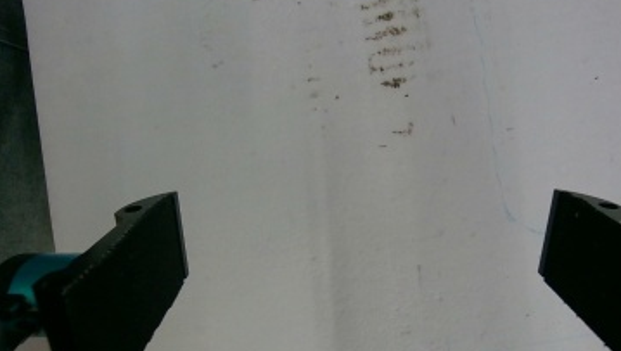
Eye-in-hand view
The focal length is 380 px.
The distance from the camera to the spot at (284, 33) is 253 mm.
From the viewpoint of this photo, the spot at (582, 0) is 253 mm away.
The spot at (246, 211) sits 250 mm from the camera.
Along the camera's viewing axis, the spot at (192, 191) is 251 mm out.
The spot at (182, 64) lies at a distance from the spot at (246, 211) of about 107 mm.
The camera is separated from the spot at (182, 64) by 253 mm.
